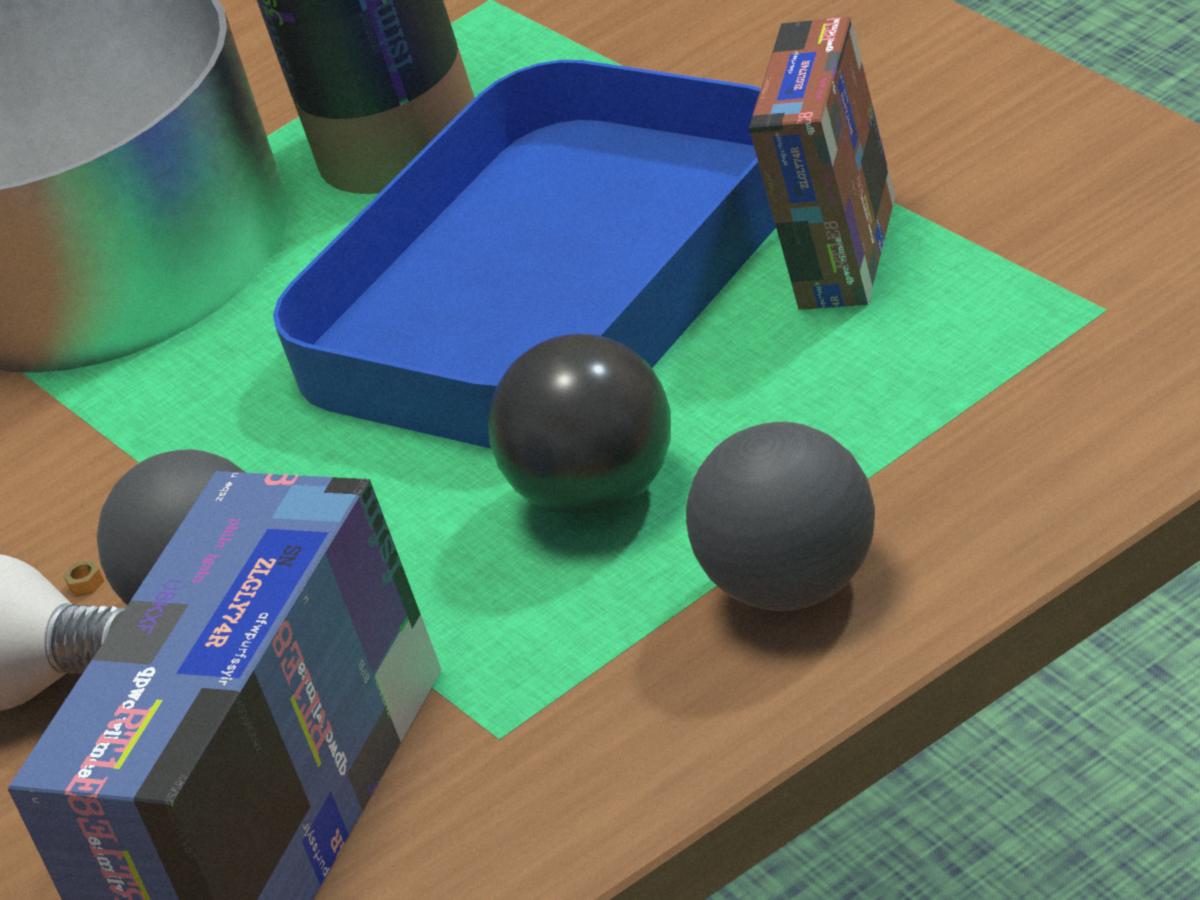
1. Along the viewing direction, how far away is the box seen at <823, 163>? Round it. Tell me briefly.
About 1.4 m.
2. Estimate the distance from the camera to the bulb seen at <43, 633>. Round it. Tell me briefly.
About 1.3 m from the camera.
3. Quick one: depth of the ball seen at <780, 516>? Round it. Tell me briefly.
1.2 m.
